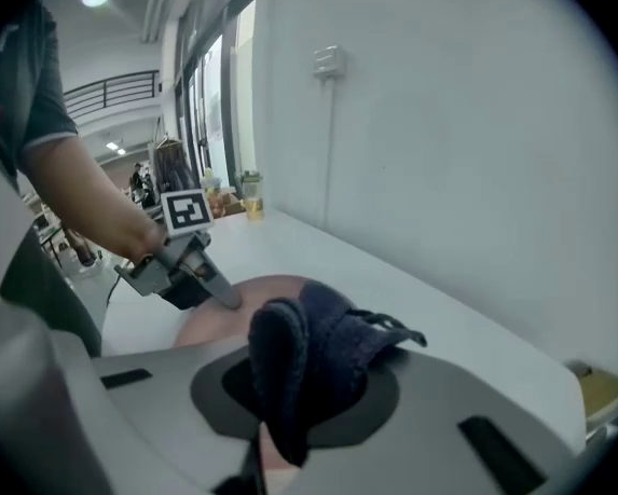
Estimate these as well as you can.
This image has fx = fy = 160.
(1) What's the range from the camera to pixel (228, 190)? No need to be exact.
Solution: 79 centimeters
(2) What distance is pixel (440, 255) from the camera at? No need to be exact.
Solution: 34 centimeters
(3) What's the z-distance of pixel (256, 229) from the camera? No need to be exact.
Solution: 53 centimeters
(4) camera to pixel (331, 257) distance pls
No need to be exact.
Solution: 41 centimeters
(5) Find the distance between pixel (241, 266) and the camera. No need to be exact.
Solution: 36 centimeters
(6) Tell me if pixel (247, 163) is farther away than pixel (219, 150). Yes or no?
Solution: no
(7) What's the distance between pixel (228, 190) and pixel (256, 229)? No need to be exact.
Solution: 44 centimeters
